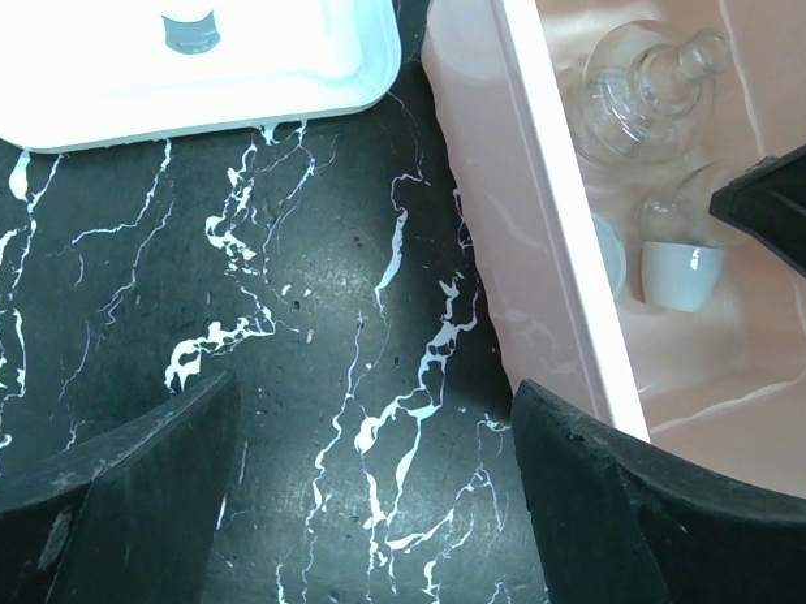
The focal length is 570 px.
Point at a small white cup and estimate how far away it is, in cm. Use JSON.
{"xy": [680, 267], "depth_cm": 32.5}
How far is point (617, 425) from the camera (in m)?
0.185
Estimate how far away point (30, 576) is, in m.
0.062
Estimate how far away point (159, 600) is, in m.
0.098
